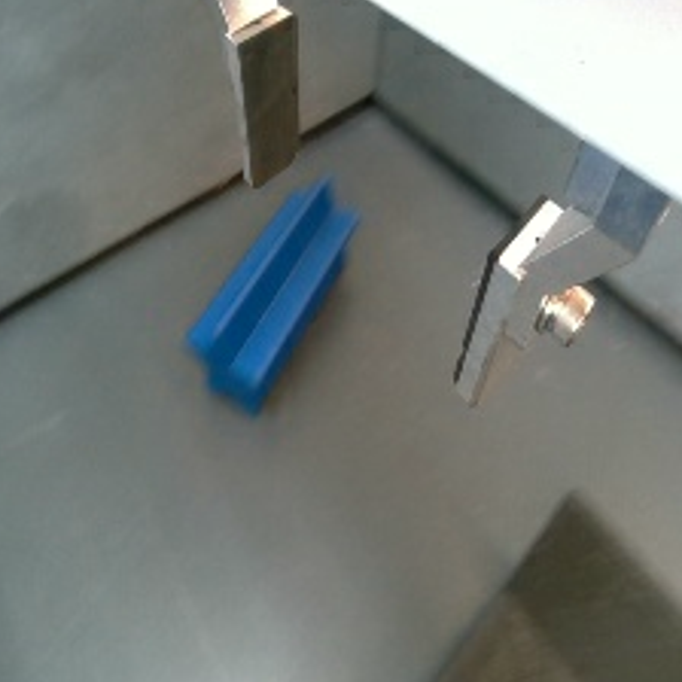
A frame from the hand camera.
Of the spot at pixel (x=321, y=41) and the spot at pixel (x=83, y=287), which sits deeper in the scene?
I think the spot at pixel (x=321, y=41).
How much distance lies between the spot at pixel (x=321, y=41) and the spot at pixel (x=330, y=19), point to point?
I'd say 1.5 cm.
what depth is the spot at pixel (x=330, y=19) at
35.0 cm from the camera.
